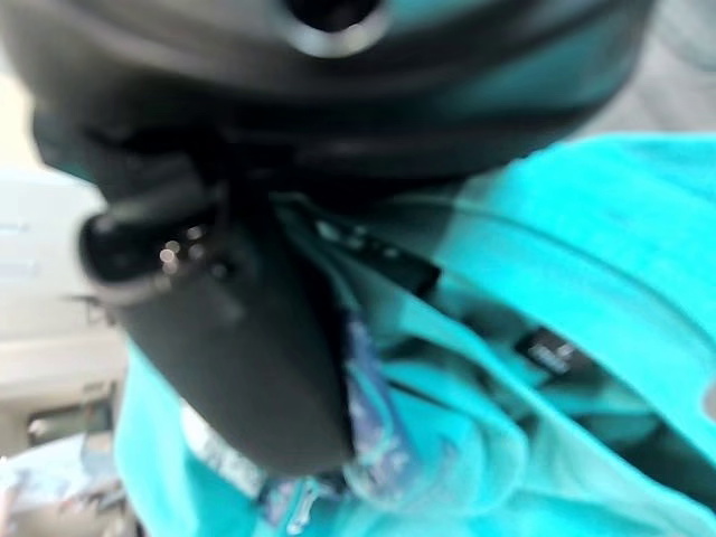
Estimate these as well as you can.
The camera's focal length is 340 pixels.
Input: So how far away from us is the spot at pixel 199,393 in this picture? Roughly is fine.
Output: Somewhere near 7 cm.
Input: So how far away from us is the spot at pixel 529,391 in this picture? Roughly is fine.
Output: Somewhere near 9 cm.
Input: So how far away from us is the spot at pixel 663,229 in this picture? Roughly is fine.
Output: Somewhere near 9 cm.
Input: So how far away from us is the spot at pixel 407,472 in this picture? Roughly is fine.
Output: Somewhere near 8 cm.
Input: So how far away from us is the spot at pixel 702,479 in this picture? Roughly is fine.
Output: Somewhere near 9 cm.
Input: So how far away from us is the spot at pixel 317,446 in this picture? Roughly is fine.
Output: Somewhere near 8 cm.
